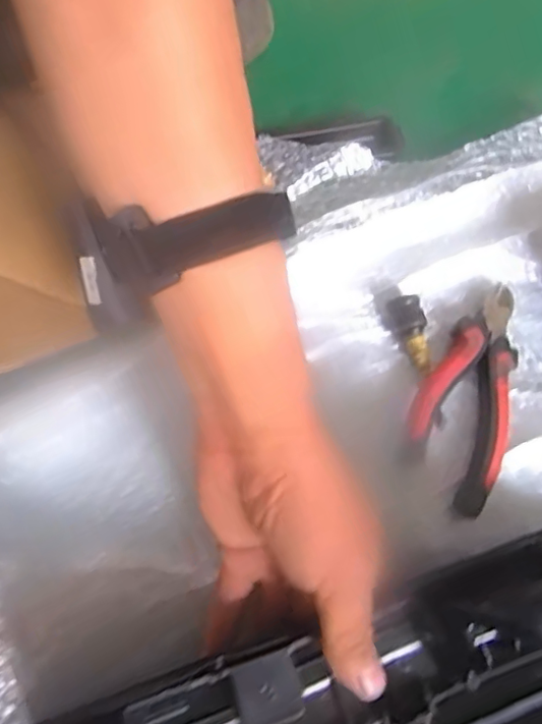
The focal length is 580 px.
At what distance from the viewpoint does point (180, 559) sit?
331 millimetres

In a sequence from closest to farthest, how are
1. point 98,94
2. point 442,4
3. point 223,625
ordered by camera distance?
point 98,94 < point 223,625 < point 442,4

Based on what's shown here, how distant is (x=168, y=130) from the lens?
214mm

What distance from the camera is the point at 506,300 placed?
39.3 cm

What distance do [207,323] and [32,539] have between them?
18.2 cm

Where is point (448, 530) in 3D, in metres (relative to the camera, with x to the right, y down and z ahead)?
(0.105, 0.099, 0.350)

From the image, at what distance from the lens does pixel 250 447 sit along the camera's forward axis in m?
0.240

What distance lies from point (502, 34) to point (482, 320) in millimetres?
322

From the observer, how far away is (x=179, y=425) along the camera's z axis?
1.199 feet

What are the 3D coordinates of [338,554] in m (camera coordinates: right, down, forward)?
(0.026, 0.075, 0.231)

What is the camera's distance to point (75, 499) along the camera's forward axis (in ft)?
1.121

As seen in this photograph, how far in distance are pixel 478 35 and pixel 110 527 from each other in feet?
1.759

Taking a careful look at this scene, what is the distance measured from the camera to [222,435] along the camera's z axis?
25.2cm

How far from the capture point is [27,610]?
12.18 inches

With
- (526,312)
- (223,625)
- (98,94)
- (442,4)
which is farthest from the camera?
(442,4)

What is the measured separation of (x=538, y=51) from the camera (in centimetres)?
51.3

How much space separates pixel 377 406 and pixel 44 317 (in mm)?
223

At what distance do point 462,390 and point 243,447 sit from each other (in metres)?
0.200

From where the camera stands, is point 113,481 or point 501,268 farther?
point 501,268

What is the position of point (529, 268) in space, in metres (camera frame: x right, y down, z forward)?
(0.184, -0.067, 0.413)

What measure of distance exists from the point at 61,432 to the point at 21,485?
0.037 m

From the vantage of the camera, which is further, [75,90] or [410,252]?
[410,252]

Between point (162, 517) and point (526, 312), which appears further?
point (526, 312)
